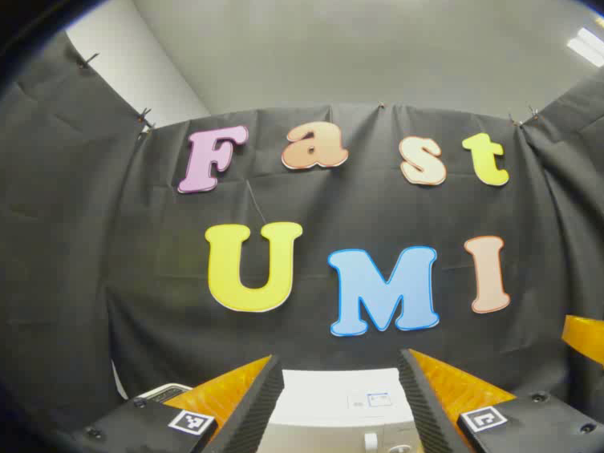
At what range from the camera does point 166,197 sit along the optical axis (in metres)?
0.963

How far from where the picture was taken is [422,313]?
0.736 m

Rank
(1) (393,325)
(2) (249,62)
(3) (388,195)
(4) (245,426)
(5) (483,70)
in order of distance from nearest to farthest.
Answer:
(4) (245,426) → (1) (393,325) → (3) (388,195) → (5) (483,70) → (2) (249,62)

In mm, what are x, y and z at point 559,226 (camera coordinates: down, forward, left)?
(-25, 680, -1092)

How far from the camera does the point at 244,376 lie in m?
0.117

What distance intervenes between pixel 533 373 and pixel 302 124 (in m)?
1.525

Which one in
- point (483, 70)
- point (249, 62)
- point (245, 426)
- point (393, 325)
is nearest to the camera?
point (245, 426)

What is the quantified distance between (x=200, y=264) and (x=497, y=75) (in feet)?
8.953

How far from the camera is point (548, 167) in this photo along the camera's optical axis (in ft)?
2.509

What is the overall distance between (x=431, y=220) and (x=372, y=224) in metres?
0.219

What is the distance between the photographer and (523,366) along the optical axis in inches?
21.16

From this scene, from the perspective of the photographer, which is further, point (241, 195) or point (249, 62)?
point (249, 62)

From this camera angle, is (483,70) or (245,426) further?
(483,70)

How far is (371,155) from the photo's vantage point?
0.950 meters

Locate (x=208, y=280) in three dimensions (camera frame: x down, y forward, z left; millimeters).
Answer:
(203, 828, 326)

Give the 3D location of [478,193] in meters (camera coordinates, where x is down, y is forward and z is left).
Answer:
(-0.163, 0.844, -0.697)

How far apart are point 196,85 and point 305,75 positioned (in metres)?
1.203

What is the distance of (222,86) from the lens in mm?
2263

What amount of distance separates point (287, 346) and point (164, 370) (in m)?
0.523

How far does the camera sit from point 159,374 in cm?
72.6

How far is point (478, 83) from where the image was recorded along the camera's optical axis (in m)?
1.583

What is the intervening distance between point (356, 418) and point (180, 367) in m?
0.692

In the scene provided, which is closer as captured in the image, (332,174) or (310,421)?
(310,421)
